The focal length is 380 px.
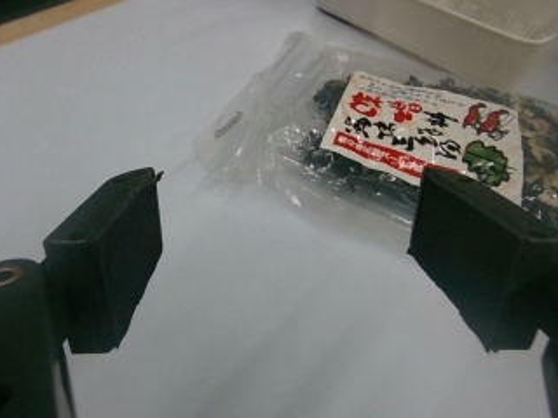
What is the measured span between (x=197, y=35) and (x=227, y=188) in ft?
0.626

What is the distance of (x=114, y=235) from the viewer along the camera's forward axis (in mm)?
76

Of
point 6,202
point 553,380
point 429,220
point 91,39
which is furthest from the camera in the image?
point 91,39

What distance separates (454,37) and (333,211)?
190 mm

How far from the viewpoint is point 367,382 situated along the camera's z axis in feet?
0.588

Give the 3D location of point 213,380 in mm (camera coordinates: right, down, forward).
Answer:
(-30, 80, 174)

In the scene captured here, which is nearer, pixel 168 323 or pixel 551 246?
pixel 551 246

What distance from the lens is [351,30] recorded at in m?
0.374

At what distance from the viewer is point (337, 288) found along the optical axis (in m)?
0.208

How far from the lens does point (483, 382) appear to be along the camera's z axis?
18.5 cm

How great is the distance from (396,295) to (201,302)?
10.5 centimetres

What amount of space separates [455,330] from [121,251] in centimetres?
18.2

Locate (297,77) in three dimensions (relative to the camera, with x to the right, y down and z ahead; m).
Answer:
(0.014, -0.105, 0.304)

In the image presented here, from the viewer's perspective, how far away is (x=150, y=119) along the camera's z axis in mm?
278

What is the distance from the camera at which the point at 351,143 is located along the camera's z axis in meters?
0.245

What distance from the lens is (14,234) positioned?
21.1cm

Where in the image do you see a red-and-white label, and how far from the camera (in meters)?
(419, 131), 0.254 meters

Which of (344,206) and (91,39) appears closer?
(344,206)
